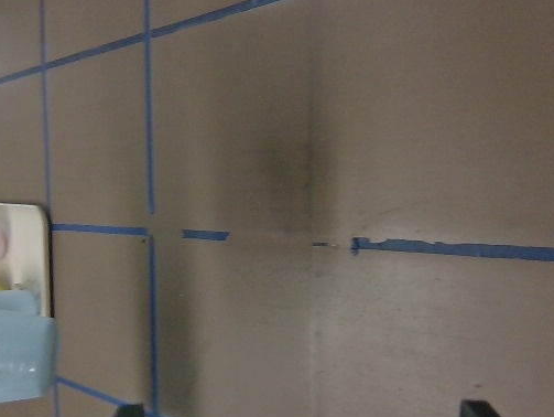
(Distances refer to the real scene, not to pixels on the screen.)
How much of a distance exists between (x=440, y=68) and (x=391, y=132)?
6.3cm

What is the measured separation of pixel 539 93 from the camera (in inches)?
14.70

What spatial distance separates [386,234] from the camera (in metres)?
0.448

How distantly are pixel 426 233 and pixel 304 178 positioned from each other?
13.0 centimetres

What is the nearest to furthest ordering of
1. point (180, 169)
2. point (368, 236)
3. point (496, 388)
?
1. point (496, 388)
2. point (368, 236)
3. point (180, 169)

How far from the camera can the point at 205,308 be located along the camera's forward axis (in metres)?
0.584

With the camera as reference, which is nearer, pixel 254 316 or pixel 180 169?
pixel 254 316

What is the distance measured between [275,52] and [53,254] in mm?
487

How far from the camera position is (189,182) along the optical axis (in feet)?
1.936

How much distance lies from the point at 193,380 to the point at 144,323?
10.3 centimetres

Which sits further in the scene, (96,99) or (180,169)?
(96,99)

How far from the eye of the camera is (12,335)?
36.7 centimetres

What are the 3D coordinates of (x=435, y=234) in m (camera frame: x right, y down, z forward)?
(0.130, 0.021, 0.422)

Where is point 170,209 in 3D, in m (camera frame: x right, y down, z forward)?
(-0.129, 0.001, 0.612)

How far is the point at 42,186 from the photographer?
0.782 meters

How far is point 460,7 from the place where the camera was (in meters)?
0.403

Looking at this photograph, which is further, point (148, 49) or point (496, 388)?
point (148, 49)

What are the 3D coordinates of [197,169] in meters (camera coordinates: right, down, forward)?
(-0.091, -0.045, 0.582)

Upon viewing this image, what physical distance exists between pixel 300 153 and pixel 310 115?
38 mm

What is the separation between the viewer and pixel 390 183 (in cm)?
44.4

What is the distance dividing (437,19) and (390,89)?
6.4 cm

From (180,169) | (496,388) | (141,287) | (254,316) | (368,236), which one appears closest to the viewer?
(496,388)

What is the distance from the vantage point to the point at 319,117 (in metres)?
0.483
